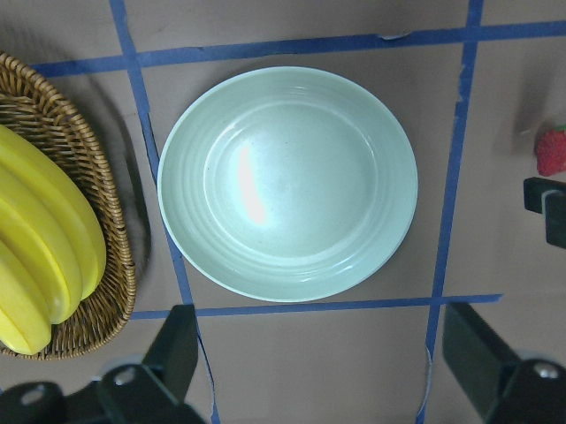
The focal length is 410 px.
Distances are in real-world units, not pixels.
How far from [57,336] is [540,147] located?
444mm

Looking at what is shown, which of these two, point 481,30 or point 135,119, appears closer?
point 481,30

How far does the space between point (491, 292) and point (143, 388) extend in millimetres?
372

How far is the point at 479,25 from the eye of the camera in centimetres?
27.9

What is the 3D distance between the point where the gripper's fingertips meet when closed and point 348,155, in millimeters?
182

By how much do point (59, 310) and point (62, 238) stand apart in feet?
0.190

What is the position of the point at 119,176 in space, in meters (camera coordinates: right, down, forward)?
(-0.137, -0.028, 0.334)

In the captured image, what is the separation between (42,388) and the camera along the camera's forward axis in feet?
0.306

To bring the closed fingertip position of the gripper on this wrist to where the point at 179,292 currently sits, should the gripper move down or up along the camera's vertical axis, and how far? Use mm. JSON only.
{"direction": "down", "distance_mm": 39}

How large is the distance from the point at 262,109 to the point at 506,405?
25.3cm

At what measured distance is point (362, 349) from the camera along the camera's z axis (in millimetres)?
425

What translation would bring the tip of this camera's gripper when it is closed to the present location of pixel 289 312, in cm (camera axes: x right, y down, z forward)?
(-1.2, 6.0, 24.3)

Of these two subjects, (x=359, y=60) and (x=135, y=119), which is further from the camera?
(x=135, y=119)

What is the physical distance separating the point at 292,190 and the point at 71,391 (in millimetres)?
353

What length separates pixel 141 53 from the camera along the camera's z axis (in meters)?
0.289

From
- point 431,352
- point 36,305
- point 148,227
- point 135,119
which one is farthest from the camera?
point 431,352

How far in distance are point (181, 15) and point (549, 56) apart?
256mm

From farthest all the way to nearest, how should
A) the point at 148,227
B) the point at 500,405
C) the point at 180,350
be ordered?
the point at 148,227 > the point at 180,350 > the point at 500,405

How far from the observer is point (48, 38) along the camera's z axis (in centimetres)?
28.4

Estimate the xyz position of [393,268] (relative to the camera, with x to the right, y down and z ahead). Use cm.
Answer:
(9.5, 5.2, 37.6)

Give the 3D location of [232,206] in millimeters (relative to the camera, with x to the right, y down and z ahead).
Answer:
(-47, -4, 338)

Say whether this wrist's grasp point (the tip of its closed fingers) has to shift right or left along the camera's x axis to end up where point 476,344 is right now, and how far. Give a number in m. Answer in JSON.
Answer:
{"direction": "right", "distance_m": 0.042}

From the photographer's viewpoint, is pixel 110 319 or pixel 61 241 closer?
pixel 61 241

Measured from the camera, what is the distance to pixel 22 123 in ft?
1.002

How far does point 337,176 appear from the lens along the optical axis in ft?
1.071

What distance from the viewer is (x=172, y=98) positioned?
0.303m

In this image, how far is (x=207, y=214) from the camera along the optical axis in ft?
1.110
